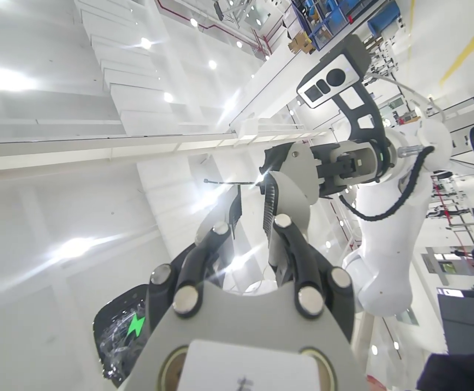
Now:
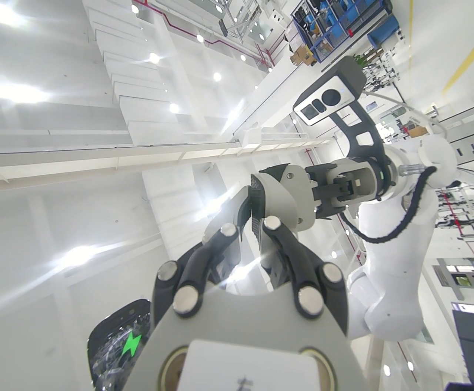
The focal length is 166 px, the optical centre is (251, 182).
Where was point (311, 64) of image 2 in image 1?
[310, 52]
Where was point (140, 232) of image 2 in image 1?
[137, 224]
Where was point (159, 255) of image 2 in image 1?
[157, 246]
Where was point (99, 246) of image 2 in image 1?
[96, 237]
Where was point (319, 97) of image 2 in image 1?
[324, 78]
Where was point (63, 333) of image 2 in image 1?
[63, 322]
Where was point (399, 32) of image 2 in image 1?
[399, 20]
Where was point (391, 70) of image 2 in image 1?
[390, 60]
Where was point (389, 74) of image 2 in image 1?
[388, 64]
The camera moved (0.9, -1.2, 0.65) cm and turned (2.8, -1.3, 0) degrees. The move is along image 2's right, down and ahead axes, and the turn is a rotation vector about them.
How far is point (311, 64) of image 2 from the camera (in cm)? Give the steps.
Match in image 1: (310, 52)
Lens distortion: small
Without the rotation = (310, 52) rotated by (-2.8, 1.3, 0) degrees = (312, 64)
Parallax in x = 312 - 311 = 1 px, too small to triangulate
Estimated depth ≈ 431.7 cm
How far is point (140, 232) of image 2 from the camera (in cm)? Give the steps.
Match in image 1: (137, 224)
Lens distortion: small
Without the rotation = (137, 224) rotated by (-2.8, 1.3, 0) degrees = (141, 232)
Parallax in x = 141 - 140 = 1 px, too small to triangulate
Estimated depth ≈ 423.4 cm
